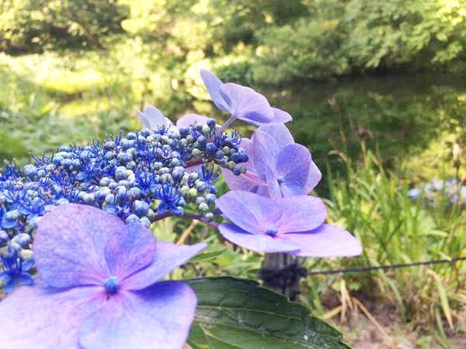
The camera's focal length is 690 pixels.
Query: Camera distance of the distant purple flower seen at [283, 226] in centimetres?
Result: 18.3
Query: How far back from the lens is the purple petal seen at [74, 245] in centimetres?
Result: 16.0
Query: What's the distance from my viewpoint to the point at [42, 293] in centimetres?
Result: 15.9
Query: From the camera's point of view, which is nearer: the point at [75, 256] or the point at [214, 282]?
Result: point at [75, 256]
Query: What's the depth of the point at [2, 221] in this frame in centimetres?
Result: 16.8
